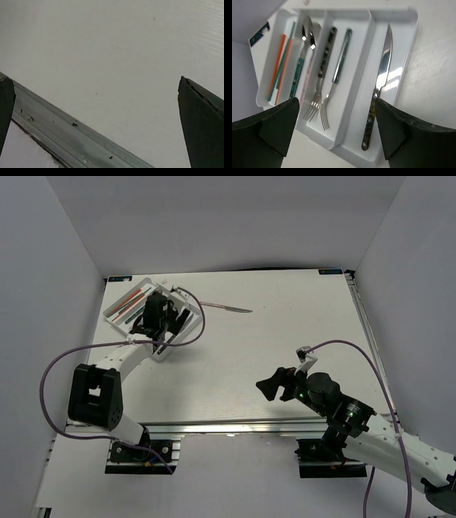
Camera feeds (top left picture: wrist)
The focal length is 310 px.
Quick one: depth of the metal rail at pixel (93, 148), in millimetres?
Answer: 338 mm
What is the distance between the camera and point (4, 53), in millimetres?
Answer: 435 mm
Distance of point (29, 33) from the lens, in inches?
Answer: 16.3 in
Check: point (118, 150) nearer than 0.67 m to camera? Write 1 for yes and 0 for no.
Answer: 1
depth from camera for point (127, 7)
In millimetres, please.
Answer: 336 mm
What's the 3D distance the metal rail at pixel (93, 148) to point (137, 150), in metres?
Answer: 0.055 m
